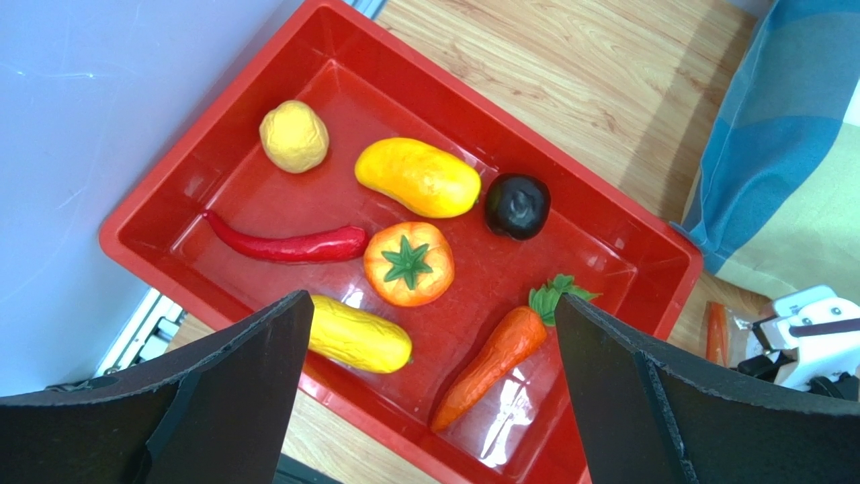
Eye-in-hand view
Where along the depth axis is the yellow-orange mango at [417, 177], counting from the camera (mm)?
approx. 397 millimeters
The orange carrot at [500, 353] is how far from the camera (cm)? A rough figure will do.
approx. 40 centimeters
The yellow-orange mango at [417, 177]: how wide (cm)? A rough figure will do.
approx. 6 centimeters
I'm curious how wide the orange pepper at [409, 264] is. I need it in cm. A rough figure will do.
approx. 8 centimeters
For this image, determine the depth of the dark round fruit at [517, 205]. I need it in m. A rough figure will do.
approx. 0.40 meters
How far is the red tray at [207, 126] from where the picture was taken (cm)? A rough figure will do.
approx. 36 centimeters
